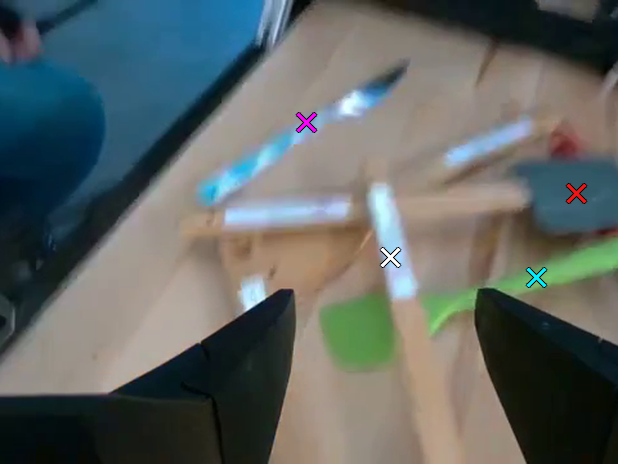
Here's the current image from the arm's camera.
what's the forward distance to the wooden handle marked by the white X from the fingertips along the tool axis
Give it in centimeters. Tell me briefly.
11.8 cm.

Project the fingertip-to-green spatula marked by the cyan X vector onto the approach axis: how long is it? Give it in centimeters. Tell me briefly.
Something like 12.4 cm.

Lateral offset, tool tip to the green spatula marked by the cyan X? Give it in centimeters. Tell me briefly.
My estimate is 9.7 cm right.

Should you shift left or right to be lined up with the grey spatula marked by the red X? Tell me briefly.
right

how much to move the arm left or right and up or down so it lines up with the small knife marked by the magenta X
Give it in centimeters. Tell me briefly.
Just 4.8 cm left and 2.1 cm up.

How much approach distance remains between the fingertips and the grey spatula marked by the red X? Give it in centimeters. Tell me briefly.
Approximately 17.1 cm.

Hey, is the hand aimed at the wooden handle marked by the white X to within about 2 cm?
nope

